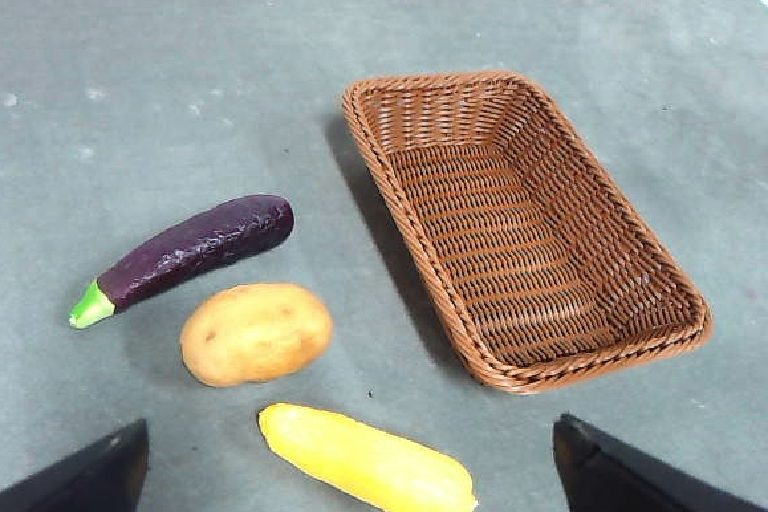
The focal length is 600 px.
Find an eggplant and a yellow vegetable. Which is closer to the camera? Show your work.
Eggplant: at (190, 248), depth ≈ 41.0 cm
Yellow vegetable: at (366, 466), depth ≈ 34.0 cm
Depths: 34.0 < 41.0
Closer: yellow vegetable
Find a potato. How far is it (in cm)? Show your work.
Pixel: (256, 333)
Edge pixels: (179, 343), (332, 322)
Size in the image = sqrt((332 - 179)^2 + (343 - 322)^2) = 154 px
True size ≈ 9.6 cm
Distance = focal length * true size / size in the image = 600 * 9.6 / 154 = 37.4 cm
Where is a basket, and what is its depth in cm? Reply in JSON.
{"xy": [524, 223], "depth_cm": 52.5}
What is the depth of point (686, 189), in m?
0.612
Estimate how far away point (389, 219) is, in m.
0.511
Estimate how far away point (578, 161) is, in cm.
51.1
